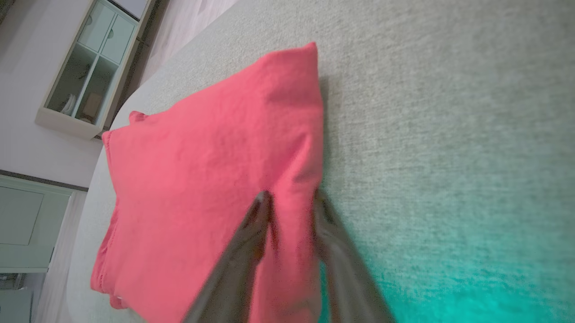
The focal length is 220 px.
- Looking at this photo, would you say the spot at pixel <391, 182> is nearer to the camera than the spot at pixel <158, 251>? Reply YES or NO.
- YES
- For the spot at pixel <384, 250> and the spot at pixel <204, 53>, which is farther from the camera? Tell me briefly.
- The more distant is the spot at pixel <204, 53>.
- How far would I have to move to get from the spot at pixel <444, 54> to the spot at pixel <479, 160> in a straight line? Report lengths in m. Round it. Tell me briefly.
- Best guess: 0.05m.
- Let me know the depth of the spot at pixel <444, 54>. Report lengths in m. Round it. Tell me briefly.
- I'd estimate 0.09m.
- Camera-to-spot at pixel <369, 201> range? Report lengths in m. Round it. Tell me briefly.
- 0.09m, roughly.
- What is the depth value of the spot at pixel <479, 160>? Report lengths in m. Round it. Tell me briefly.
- That's 0.07m.
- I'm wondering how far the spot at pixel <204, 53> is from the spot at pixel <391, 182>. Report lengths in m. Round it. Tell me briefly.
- About 0.26m.
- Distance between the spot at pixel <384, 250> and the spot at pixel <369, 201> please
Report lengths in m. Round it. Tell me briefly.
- About 0.02m, straight-line.
